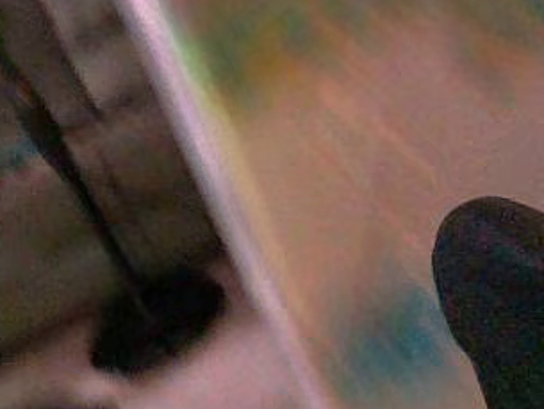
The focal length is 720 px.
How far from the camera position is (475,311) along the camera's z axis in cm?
9.7

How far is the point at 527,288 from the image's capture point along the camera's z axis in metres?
0.086

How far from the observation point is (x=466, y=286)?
0.323 feet

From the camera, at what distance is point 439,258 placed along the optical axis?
10.6 centimetres
